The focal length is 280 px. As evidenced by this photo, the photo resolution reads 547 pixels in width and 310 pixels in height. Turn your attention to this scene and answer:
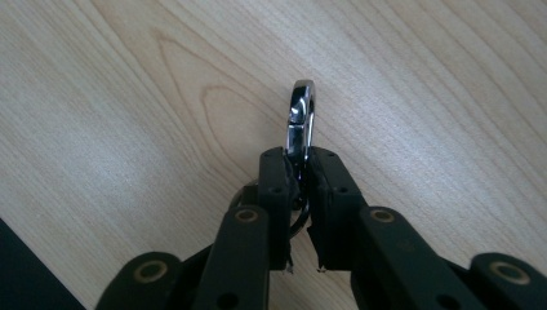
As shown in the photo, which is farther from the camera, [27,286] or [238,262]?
[27,286]

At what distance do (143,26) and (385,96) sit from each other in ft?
0.335

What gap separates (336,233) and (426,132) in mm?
65

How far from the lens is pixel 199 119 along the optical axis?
0.114 meters

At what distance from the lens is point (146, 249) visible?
0.115m

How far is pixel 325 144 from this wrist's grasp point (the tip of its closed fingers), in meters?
0.017

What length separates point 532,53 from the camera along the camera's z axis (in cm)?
11.2

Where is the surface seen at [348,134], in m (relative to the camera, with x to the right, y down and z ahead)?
(0.031, -0.008, 0.113)

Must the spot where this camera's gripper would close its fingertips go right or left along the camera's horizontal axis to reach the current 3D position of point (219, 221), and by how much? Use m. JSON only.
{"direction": "left", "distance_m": 0.030}

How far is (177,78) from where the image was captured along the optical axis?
4.49 inches

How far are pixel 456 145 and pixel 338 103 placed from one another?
5.0 cm

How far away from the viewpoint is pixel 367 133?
0.113m

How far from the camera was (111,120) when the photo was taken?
11.5 cm

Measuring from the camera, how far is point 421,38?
11.2cm

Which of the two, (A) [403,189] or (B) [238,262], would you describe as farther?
(A) [403,189]

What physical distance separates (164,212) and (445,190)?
115 mm

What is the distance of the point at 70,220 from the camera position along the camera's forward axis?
11.5 cm

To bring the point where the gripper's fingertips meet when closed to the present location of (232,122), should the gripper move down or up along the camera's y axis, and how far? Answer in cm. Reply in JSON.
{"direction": "up", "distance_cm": 2.0}

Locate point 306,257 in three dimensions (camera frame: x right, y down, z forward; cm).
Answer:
(1.4, 4.2, 11.4)

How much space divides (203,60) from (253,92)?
0.080 ft

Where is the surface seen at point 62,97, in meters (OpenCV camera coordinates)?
(-0.087, -0.024, 0.115)

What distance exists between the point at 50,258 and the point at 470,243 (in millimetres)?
173

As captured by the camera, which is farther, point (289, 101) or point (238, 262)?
point (289, 101)

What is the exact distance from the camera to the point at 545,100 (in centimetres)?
11.2

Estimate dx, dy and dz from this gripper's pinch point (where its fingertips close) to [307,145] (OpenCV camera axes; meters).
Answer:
(0.002, -0.010, -0.023)
